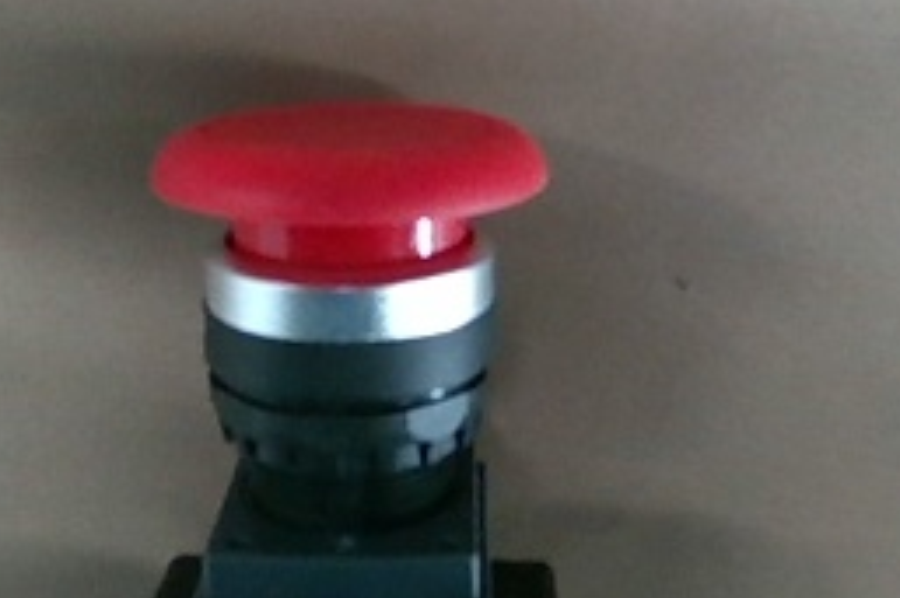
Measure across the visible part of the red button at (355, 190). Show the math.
Actual span ≈ 3.7 cm
Edge pixels: (155, 190), (537, 190)
Span in pixels = 537 - 155 = 382 px
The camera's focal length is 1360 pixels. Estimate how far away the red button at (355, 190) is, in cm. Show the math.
Depth = focal length * actual span / span in pixels = 1360 * 3.7 / 382 = 13.2 cm
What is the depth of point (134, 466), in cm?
16.6
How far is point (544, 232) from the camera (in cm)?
15.9
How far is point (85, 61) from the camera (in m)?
0.155
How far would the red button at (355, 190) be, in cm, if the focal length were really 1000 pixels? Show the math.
Depth = focal length * actual span / span in pixels = 1000 * 3.7 / 382 = 9.7 cm
